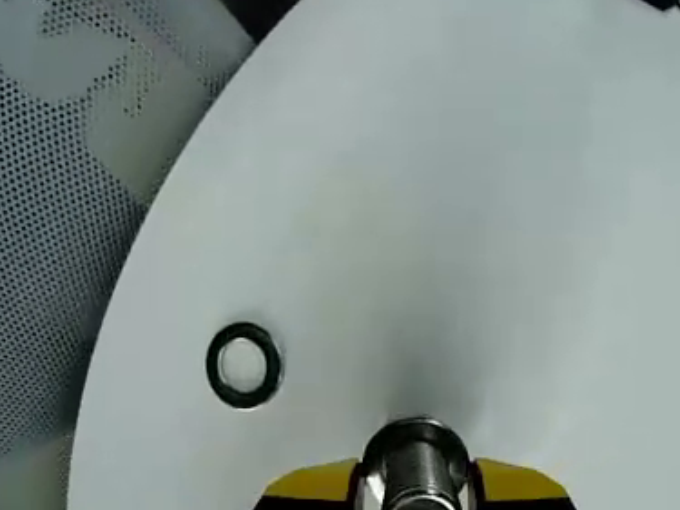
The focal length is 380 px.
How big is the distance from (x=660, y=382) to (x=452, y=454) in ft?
0.344

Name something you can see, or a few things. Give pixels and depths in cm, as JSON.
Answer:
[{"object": "threaded stud", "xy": [419, 505], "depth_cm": 7.1}]

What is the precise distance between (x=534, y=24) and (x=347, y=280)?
18.3 centimetres

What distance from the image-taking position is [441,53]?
177 millimetres

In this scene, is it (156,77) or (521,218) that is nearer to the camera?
(521,218)

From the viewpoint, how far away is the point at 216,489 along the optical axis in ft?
0.468

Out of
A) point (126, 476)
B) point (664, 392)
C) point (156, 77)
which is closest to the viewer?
point (664, 392)

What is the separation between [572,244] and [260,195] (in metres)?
0.139

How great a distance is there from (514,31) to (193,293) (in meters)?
0.217

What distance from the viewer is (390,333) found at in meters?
0.147

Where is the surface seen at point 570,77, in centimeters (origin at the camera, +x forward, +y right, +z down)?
(16.3, 11.7, -10.0)

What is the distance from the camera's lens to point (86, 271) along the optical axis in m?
0.184

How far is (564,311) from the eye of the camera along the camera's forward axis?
0.136 metres

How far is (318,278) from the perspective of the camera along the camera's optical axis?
15.7 centimetres

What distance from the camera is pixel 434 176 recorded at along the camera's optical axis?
160mm

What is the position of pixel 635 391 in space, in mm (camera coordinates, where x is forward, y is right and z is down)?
(121, 125, 56)

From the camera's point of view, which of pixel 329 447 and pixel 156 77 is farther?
pixel 156 77

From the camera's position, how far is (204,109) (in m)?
0.203
